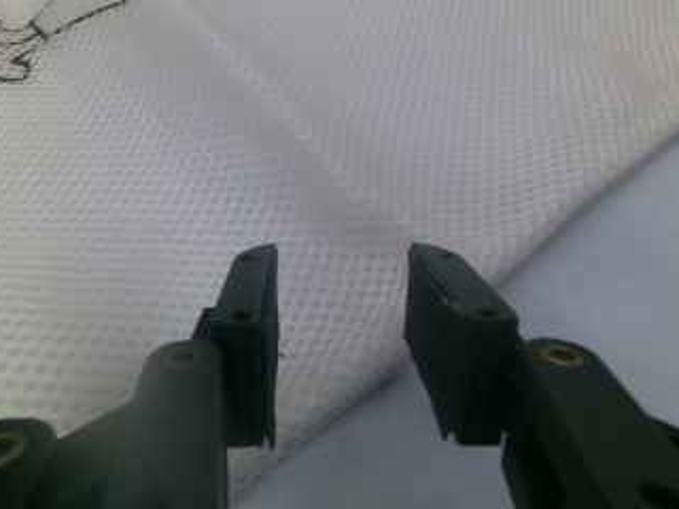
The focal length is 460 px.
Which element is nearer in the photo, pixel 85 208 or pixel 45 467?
pixel 45 467

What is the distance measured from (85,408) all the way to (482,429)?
0.09 metres

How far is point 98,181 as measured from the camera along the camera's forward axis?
0.551ft

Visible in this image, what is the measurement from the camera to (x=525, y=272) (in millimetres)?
158

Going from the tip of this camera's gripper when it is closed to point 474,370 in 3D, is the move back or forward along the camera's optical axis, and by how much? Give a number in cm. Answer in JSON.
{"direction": "back", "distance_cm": 3.8}

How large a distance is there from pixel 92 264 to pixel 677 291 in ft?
0.62

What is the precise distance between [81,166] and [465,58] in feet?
0.57

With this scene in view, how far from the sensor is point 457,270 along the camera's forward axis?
0.291ft

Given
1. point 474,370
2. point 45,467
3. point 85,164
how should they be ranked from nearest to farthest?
1. point 45,467
2. point 474,370
3. point 85,164

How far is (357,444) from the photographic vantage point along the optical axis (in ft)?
0.42

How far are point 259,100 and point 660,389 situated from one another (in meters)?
0.17

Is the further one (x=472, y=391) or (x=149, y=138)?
(x=149, y=138)

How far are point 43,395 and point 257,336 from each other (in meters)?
0.07

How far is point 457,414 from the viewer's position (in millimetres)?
77

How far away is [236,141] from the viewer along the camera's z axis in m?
0.18

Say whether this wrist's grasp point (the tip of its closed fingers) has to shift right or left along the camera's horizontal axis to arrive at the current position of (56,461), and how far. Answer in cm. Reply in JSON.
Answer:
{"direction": "left", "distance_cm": 3.5}

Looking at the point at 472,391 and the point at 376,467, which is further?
the point at 376,467

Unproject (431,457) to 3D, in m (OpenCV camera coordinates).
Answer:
(0.025, 0.055, 0.127)

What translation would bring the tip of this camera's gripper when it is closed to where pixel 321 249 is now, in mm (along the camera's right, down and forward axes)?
(-6, -8, 40)

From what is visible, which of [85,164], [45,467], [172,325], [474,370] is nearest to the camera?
[45,467]

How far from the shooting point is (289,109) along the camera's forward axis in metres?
0.19

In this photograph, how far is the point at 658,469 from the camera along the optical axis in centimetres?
5.1

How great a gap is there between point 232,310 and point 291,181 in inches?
3.93

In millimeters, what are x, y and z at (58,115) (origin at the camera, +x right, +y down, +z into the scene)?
(-119, -59, 185)

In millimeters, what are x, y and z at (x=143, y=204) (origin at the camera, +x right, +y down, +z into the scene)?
(-72, -18, 163)

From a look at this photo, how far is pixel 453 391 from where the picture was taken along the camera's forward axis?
78mm

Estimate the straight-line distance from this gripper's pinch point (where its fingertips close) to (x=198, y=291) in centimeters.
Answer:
4.8
